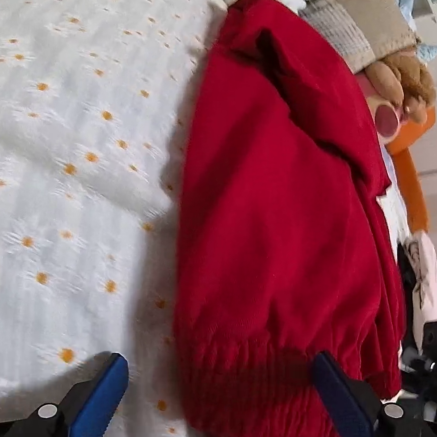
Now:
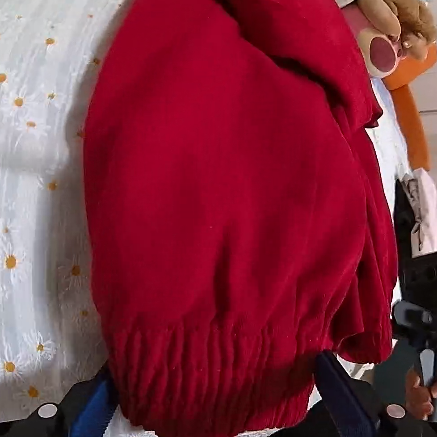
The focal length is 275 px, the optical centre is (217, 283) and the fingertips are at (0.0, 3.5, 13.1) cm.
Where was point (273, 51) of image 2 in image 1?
[317, 136]
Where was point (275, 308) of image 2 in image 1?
[315, 336]
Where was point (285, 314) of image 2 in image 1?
[324, 342]
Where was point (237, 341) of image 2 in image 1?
[287, 360]
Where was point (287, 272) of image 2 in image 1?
[325, 307]
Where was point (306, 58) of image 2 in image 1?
[341, 142]
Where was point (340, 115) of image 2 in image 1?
[360, 187]
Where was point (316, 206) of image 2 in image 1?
[346, 257]
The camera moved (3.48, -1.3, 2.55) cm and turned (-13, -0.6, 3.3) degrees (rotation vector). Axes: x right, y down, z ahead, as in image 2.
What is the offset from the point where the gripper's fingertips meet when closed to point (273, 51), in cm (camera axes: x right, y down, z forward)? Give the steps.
Match in image 1: (317, 136)
Lens distortion: too large to triangulate
Estimated depth ≈ 12.4 cm
Right of the camera ≈ 3.5 cm
Down from the camera ≈ -14.5 cm
Offset = (right, down, depth) − fingertips = (3.5, -14.5, 12.4) − (0.0, 3.5, 13.1) = (3.5, -18.0, -0.7) cm
Between the fingers? no
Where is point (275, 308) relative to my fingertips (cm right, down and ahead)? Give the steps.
Match in image 1: (315, 336)
Lens distortion: too large to triangulate
Estimated depth ≈ 11.3 cm
Right of the camera = (x − centre x) × depth / focal length = (275 − 217) × 11.3 / 275 = 2.4 cm
Down from the camera = (y − centre y) × depth / focal length = (308 − 283) × 11.3 / 275 = 1.0 cm
Offset = (right, down, depth) − fingertips = (2.4, 1.0, 11.3) − (0.0, 3.5, 13.1) = (2.4, -2.5, -1.8) cm
Between the fingers? no
